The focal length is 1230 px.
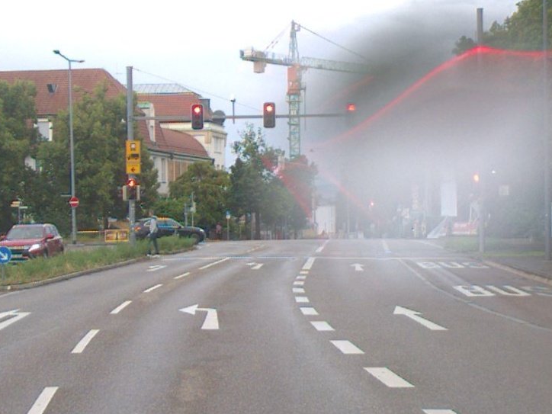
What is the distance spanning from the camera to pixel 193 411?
9.85m

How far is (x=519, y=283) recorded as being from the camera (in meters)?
30.2

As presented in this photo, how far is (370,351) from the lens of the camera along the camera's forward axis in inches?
561

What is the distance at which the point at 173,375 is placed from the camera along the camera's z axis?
12.2m

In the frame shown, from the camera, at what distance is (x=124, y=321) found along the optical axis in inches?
718

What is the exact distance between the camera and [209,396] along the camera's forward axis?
1064cm

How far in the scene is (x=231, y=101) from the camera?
52.6 m

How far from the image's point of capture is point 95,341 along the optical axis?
1544 centimetres

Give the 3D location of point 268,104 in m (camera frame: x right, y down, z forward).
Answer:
(-0.31, -4.20, 52.72)

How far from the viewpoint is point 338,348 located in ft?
47.8

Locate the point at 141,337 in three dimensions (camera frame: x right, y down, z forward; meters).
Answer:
(-1.75, 1.62, 16.05)

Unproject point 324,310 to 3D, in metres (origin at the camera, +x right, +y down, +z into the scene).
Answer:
(0.82, 1.67, 20.67)
